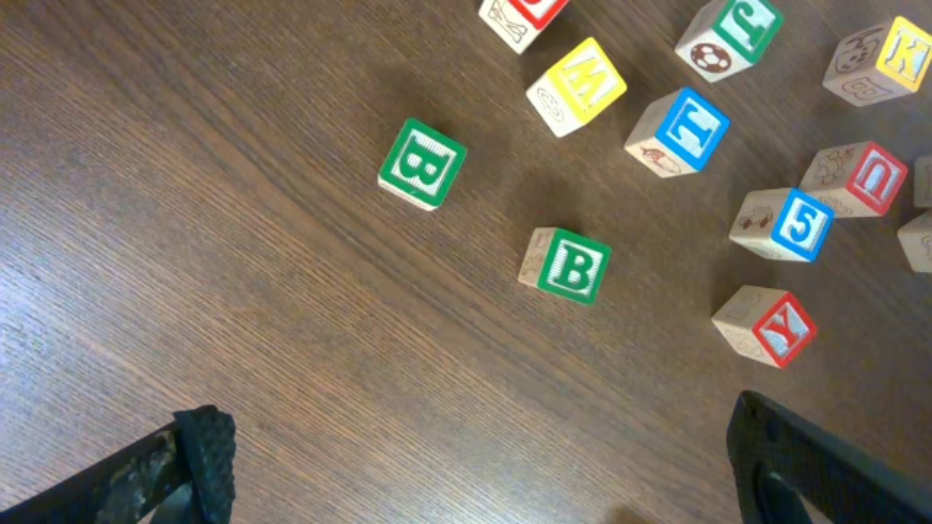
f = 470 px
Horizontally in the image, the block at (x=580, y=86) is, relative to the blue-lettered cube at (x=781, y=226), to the left.
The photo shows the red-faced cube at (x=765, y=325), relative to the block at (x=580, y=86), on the right.
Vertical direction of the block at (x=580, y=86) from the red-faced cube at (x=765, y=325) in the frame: up
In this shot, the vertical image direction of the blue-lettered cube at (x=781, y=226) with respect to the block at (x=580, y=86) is down.
